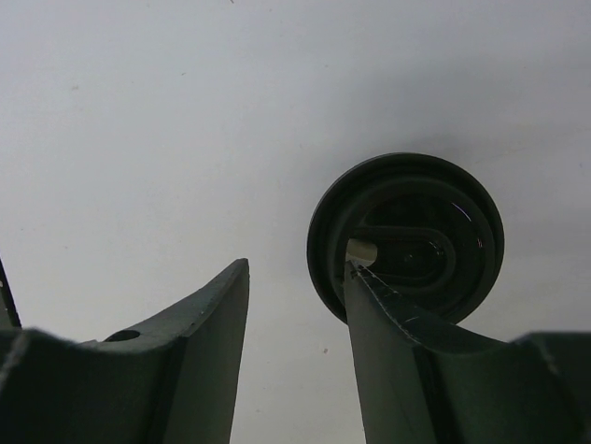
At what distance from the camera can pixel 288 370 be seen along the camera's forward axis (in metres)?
0.290

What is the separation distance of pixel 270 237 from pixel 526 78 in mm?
200

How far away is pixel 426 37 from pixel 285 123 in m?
0.105

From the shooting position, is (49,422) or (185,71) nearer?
(49,422)

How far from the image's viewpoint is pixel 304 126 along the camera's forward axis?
248mm

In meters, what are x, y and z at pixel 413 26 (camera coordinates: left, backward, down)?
(-0.075, -0.230, -0.124)

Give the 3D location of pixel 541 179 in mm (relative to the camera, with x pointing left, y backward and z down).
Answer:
(-167, -244, -29)

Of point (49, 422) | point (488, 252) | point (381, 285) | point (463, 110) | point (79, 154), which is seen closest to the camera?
point (49, 422)

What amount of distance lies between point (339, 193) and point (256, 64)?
0.432 ft

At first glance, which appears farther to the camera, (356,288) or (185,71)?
(185,71)

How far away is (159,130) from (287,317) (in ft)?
0.542

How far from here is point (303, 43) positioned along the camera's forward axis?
23.7 cm

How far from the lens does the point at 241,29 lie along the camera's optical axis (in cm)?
23.8

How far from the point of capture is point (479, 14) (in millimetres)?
226

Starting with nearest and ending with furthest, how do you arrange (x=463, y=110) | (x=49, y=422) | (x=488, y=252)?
(x=49, y=422)
(x=488, y=252)
(x=463, y=110)

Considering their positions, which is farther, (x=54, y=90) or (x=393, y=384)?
(x=54, y=90)

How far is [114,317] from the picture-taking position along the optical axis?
0.290 m

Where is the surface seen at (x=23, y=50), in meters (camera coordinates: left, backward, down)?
(0.186, -0.250, -0.117)

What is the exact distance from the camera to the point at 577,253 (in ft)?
0.830

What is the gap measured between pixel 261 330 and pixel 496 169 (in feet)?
0.674

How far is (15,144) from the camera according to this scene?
0.264 metres

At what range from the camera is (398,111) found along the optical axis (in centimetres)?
24.2

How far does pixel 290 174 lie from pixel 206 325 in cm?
18.2
